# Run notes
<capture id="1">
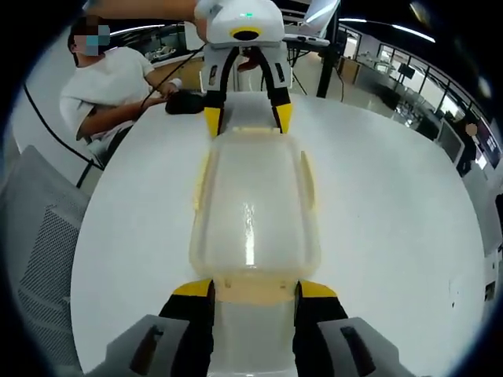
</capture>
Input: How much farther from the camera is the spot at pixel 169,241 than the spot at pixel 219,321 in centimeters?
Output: 3.4 cm
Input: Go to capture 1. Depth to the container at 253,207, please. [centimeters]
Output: 15.8 cm
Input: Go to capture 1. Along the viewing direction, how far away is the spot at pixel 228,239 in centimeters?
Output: 14.2 cm
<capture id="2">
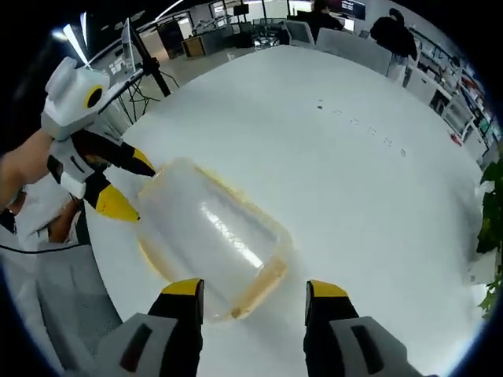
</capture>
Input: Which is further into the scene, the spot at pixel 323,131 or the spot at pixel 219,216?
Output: the spot at pixel 323,131
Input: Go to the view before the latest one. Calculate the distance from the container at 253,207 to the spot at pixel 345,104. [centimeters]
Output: 38.1 cm
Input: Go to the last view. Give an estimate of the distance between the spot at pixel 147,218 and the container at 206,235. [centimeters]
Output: 12.4 cm
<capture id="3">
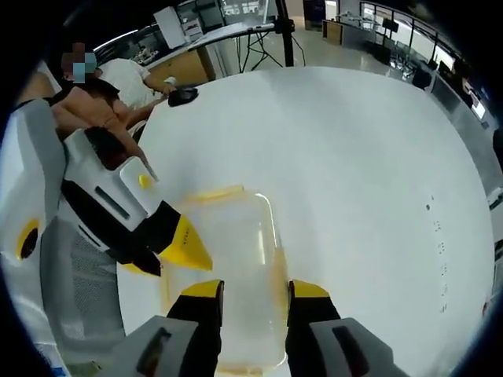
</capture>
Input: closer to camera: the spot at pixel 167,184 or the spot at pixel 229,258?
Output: the spot at pixel 229,258
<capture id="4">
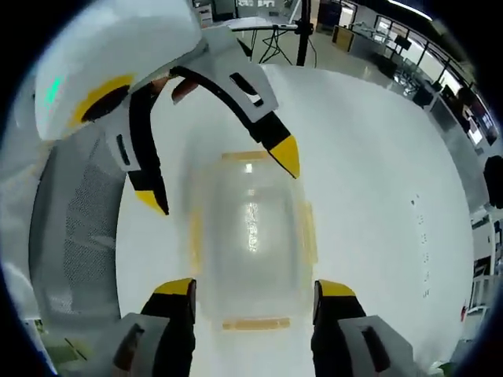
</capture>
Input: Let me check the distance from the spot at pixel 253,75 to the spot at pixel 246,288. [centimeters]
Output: 22.1 cm
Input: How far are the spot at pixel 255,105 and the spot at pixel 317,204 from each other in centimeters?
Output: 18.6 cm
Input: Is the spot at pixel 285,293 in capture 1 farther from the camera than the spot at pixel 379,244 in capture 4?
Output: no
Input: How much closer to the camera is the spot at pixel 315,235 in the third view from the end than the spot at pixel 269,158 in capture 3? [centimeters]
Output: 5.1 cm
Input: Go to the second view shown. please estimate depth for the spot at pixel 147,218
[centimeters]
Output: 24.7 cm
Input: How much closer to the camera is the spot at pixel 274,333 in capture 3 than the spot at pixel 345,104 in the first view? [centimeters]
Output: 16.1 cm
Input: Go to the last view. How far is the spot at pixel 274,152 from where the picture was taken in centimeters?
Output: 11.0 cm
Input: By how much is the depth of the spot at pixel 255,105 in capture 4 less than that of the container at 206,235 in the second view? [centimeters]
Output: 13.5 cm
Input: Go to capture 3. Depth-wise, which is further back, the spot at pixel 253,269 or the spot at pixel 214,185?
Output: the spot at pixel 214,185
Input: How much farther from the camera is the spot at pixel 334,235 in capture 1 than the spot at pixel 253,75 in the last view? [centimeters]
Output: 7.6 cm
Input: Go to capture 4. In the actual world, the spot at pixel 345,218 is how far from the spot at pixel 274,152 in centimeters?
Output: 18.1 cm
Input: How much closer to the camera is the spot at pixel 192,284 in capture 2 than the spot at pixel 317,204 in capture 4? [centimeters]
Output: 14.0 cm
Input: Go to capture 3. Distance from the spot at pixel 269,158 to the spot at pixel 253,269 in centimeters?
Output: 16.4 cm
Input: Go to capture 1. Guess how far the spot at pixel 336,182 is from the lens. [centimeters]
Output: 17.9 cm
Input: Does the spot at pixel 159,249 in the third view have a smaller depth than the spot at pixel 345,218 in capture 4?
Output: yes
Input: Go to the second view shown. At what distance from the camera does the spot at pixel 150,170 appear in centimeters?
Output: 19.2 cm
